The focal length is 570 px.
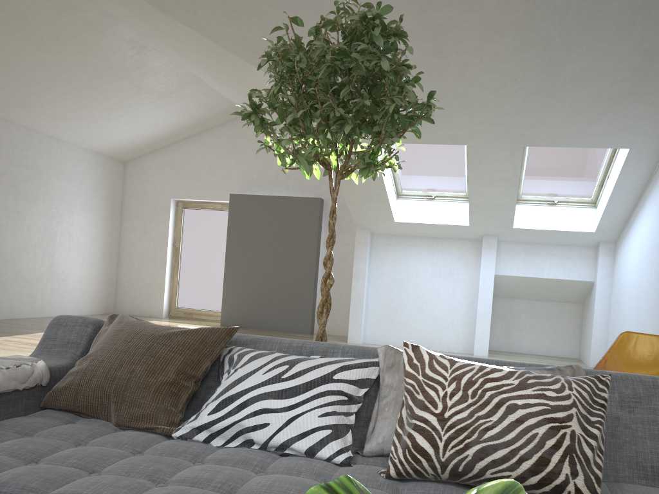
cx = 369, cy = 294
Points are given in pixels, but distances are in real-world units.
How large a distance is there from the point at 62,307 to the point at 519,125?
7559 millimetres

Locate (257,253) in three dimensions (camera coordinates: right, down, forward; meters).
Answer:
(-1.87, -0.69, 9.55)

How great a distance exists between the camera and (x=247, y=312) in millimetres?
9592

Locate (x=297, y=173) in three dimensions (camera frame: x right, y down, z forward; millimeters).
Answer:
(-1217, -2063, 9733)

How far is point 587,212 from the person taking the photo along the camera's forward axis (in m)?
7.57

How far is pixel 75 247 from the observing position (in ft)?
30.8

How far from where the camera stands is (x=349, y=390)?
1.69 m

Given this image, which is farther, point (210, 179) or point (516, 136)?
point (210, 179)

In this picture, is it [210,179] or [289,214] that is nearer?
[289,214]

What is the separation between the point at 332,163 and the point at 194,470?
130 centimetres

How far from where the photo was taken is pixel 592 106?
17.6 feet

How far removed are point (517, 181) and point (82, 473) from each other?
20.1ft

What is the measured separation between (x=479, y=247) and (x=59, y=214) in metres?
6.53

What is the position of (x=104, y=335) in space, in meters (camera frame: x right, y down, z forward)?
(-0.90, 0.14, 1.94)

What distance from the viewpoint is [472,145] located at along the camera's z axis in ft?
20.4

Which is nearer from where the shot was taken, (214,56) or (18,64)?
(214,56)

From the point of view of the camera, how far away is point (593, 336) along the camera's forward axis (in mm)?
7771

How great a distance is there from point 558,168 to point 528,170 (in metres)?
0.37

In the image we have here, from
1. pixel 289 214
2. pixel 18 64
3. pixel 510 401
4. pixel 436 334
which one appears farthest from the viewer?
pixel 289 214

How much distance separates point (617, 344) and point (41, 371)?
10.6ft

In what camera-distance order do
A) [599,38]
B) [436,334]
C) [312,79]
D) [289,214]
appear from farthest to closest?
[289,214] > [436,334] > [599,38] > [312,79]

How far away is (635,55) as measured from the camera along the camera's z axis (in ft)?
15.5

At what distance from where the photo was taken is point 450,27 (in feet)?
15.6
